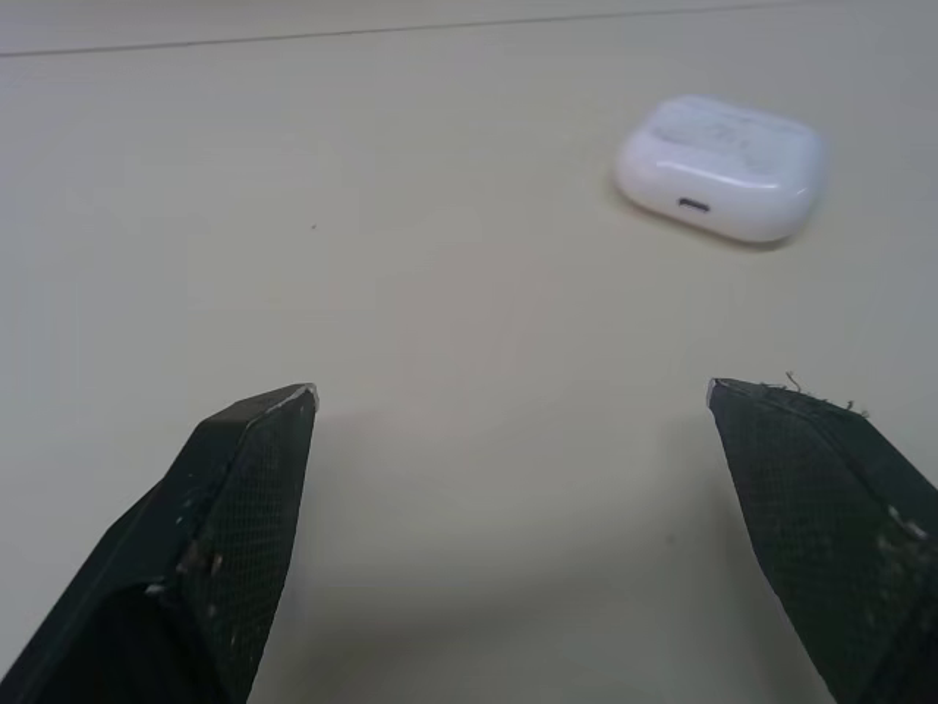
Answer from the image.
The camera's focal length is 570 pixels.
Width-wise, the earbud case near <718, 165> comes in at 0.052 m.
